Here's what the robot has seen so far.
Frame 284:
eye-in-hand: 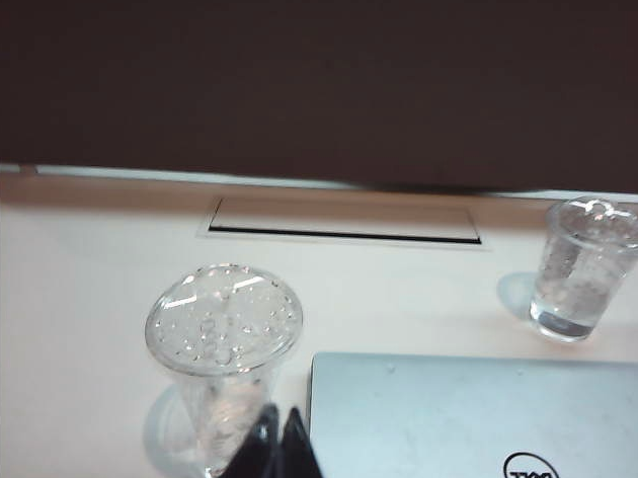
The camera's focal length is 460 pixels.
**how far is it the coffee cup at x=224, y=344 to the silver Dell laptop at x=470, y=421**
22.5 cm.

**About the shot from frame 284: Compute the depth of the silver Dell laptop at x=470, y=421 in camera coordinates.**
37.1 cm.

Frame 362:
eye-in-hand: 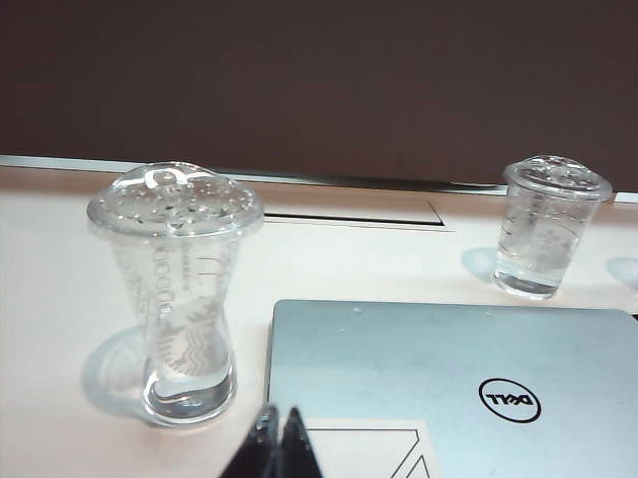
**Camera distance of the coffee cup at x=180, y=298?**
24.4 cm.

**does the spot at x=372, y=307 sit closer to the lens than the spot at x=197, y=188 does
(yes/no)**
No.

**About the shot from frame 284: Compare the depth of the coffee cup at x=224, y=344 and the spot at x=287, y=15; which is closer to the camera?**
The coffee cup at x=224, y=344.

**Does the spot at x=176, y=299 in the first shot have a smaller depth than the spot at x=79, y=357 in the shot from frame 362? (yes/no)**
Yes.

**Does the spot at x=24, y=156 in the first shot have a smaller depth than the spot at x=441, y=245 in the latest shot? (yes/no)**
No.

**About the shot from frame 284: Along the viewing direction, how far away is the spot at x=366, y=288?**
54.2 cm.

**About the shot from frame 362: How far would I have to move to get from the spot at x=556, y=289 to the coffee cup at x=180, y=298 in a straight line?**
39.9 cm.

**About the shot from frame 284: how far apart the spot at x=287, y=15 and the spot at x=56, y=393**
49.9 cm.

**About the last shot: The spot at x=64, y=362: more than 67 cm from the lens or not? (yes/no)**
No.

